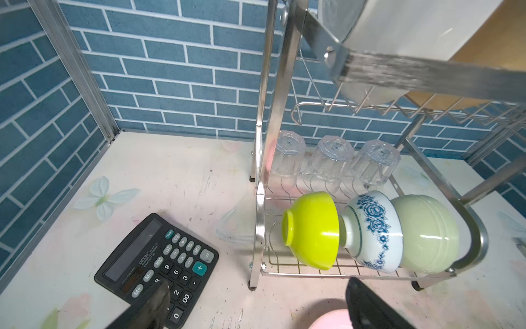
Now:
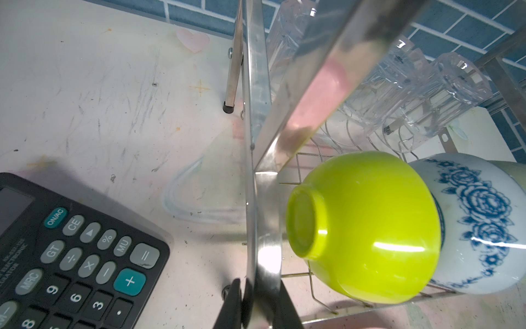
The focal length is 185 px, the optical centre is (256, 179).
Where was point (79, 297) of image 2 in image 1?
[177, 272]
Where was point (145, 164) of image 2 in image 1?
[206, 211]
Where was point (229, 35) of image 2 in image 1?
[251, 139]
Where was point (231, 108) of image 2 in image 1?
[254, 179]
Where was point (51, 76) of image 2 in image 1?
[164, 172]
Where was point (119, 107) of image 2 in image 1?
[194, 183]
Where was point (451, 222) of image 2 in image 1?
[361, 222]
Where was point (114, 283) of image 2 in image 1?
[192, 267]
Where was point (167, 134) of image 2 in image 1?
[217, 195]
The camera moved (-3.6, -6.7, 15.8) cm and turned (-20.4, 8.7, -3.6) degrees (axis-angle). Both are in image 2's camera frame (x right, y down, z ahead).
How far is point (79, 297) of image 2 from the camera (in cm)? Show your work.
Same point in image 1: (177, 272)
Lens distortion: small, but non-square pixels can throw off triangulation
Depth: about 14.8 cm
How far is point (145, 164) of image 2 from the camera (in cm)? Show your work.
Same point in image 1: (206, 211)
Lens distortion: small
With the camera's turn undone = (206, 211) rotated by (20.4, -8.7, 3.6) degrees = (174, 140)
Disparity in x = 174 - 145 = 29 px
Pixels from centre = 174 - 256 = -82 px
Depth = (focal length * move right - pixels from centre * move ahead) / disparity = (185 * (-3.6) - (-82) * 15.8) / 29 = (-666 - (-1295.6)) / 29 = 629.6 / 29 = 21.7 cm
